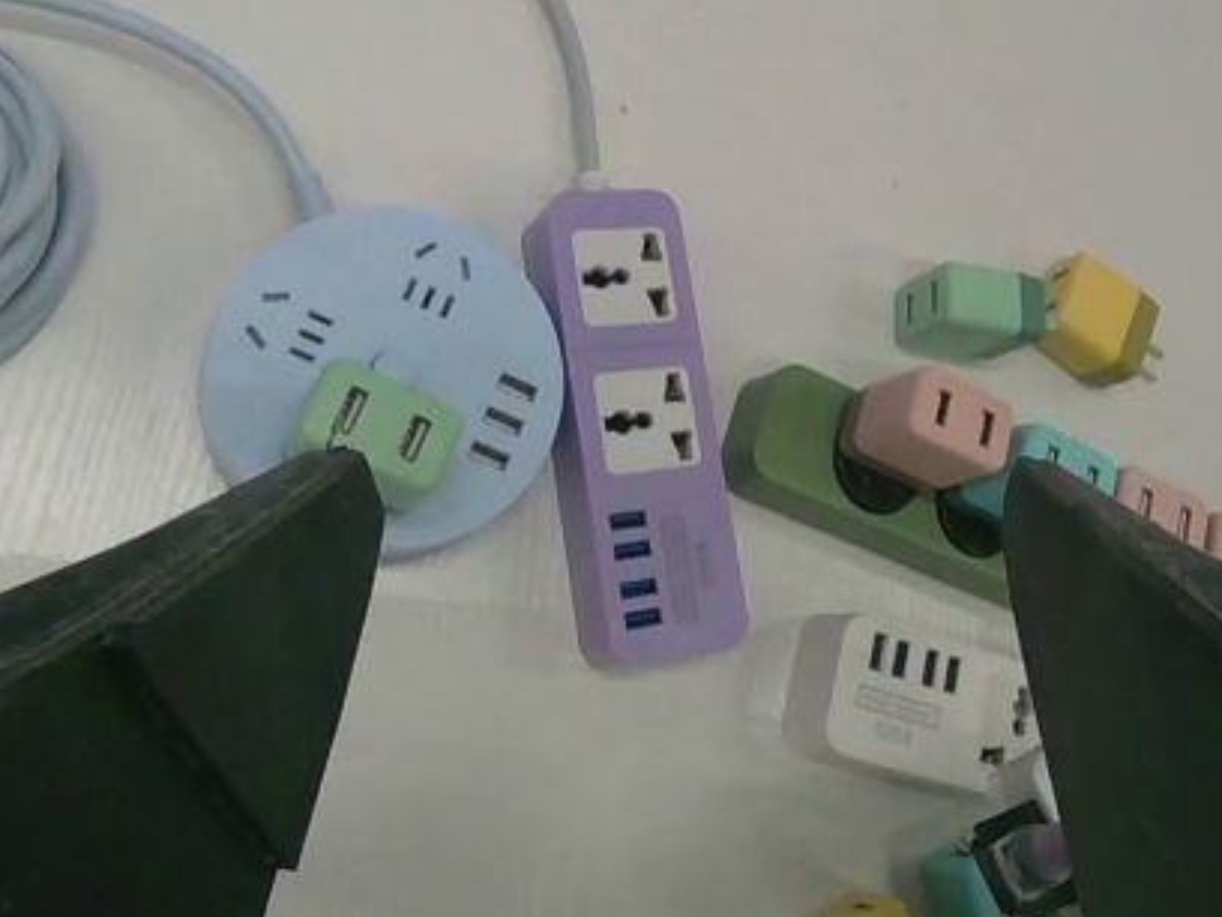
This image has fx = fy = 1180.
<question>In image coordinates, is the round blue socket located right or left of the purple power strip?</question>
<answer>Left.</answer>
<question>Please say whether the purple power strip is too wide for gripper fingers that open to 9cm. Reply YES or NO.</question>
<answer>NO.</answer>
